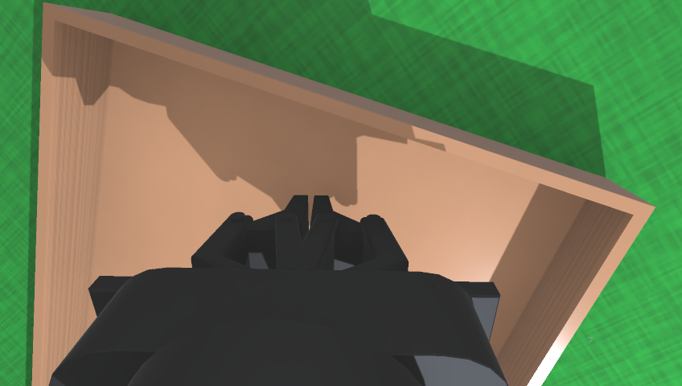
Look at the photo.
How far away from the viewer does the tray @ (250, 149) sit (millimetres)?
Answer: About 153 mm from the camera.
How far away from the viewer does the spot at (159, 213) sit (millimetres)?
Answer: About 169 mm from the camera.
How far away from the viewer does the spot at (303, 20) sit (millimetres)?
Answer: About 138 mm from the camera.
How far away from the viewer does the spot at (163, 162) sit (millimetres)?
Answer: About 161 mm from the camera.
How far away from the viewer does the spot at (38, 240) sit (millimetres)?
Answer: About 150 mm from the camera.
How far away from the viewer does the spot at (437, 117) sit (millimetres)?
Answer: About 141 mm from the camera.
